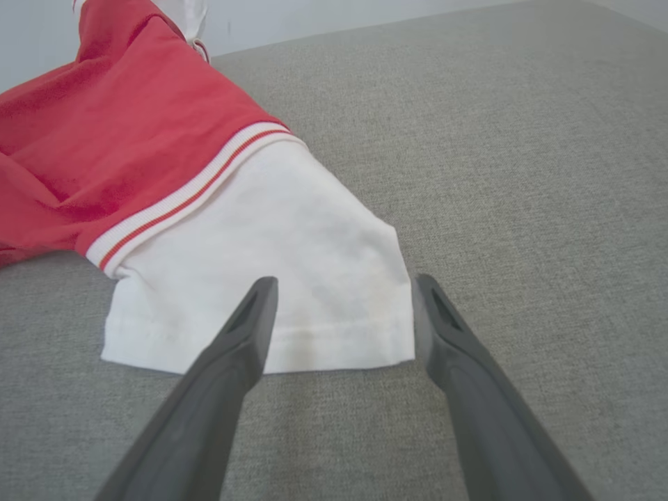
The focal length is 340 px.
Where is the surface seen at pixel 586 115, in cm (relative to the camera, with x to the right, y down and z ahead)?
(14.7, -7.9, 19.3)

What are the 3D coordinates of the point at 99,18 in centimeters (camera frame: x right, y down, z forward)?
(-19.1, -18.9, 29.6)

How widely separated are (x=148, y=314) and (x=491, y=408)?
0.139 metres

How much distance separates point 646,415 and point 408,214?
121mm

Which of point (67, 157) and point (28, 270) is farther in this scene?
point (67, 157)

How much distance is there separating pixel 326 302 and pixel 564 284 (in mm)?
98

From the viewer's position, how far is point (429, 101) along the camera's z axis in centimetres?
22.5

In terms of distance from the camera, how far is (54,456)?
132mm

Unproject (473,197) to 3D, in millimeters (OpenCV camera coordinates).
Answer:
(69, -26, 167)

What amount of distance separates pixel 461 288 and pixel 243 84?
25.0 cm

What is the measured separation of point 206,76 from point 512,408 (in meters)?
0.232

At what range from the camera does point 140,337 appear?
0.146 metres

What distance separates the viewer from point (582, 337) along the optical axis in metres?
0.120

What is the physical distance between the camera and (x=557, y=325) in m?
0.125

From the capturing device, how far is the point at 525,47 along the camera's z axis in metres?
0.267

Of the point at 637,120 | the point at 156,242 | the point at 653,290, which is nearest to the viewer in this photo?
the point at 653,290

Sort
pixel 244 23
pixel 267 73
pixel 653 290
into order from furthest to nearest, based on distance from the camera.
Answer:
pixel 244 23, pixel 267 73, pixel 653 290

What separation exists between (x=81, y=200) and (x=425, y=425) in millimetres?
199

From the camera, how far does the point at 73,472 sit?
12.7cm

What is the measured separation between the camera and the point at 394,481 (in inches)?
4.20

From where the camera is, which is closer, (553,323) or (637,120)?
(553,323)

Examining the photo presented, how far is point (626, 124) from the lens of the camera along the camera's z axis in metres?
0.184
